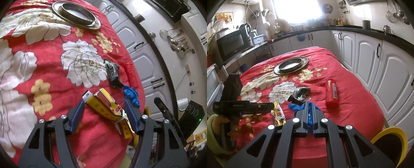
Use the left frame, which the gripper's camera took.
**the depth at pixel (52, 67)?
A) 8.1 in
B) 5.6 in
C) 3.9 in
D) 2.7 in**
C

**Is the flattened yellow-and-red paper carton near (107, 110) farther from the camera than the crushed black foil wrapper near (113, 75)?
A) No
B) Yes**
A

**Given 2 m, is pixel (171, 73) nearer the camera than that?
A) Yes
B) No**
A

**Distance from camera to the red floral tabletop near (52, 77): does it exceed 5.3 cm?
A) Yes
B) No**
A

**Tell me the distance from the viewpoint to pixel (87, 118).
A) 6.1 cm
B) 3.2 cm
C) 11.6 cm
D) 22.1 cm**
C

